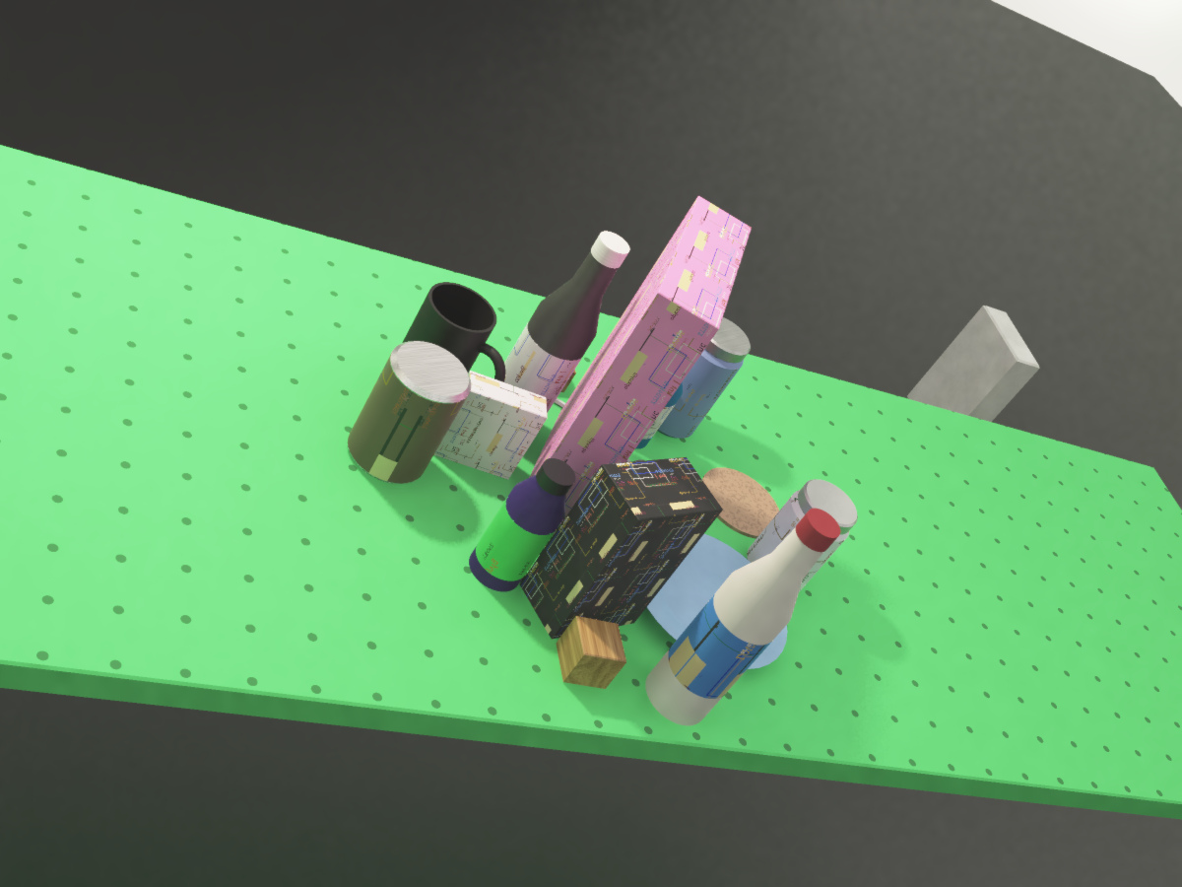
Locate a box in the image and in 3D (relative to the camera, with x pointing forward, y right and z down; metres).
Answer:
[620, 543], at (1.095, 0.023, 0.079)

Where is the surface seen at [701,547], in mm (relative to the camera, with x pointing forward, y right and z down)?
(1337, 107, 101)

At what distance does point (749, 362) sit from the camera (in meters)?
1.657

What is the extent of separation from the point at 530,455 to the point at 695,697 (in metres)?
0.308

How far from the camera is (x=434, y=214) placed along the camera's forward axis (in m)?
2.733

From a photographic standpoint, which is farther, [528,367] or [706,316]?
[528,367]

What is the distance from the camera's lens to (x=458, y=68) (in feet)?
10.616

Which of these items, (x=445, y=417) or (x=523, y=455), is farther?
(x=523, y=455)

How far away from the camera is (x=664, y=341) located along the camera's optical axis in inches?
43.40

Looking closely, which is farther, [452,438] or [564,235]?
[564,235]

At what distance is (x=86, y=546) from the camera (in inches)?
39.68

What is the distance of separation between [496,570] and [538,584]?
0.039 m

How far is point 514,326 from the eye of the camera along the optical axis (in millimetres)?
1473

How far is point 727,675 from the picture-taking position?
1128 mm

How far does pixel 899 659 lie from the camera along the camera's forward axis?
54.31 inches

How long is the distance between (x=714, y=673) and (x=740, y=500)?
0.341 metres

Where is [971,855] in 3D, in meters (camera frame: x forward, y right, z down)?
(2.151, 0.594, 0.643)

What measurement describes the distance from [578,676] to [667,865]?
81.6 cm
